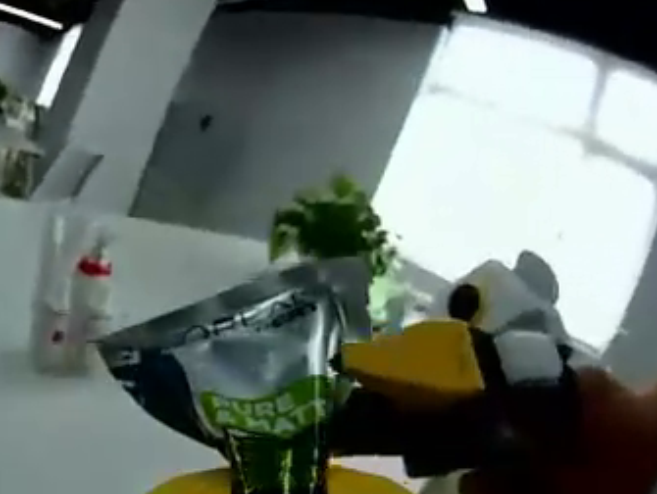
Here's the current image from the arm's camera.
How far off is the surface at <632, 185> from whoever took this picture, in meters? Roughly 2.01 m.
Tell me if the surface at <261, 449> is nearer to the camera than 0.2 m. Yes.
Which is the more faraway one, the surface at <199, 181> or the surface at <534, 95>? The surface at <199, 181>.
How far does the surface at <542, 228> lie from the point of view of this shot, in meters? Roughly 2.28 m.
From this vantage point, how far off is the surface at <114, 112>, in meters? Roughly 2.57 m.
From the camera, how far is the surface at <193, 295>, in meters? Roughly 0.85 m.
